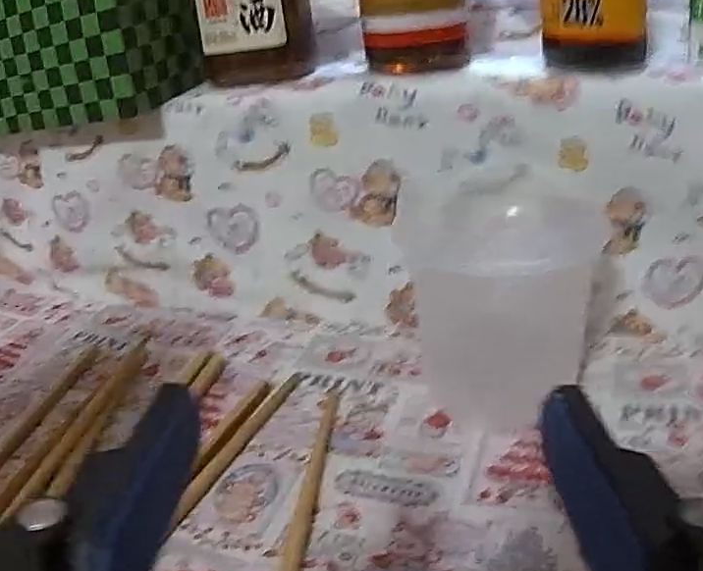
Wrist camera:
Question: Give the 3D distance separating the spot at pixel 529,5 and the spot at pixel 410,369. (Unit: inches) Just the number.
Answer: 9.7

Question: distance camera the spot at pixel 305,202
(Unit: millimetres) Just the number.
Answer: 343

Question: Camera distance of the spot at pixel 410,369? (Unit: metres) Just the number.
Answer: 0.324

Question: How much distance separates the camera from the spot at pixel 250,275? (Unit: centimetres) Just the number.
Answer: 38.0

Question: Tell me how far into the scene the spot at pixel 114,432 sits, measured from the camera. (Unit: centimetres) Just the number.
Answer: 29.7

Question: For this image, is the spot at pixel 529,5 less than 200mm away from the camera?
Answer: no

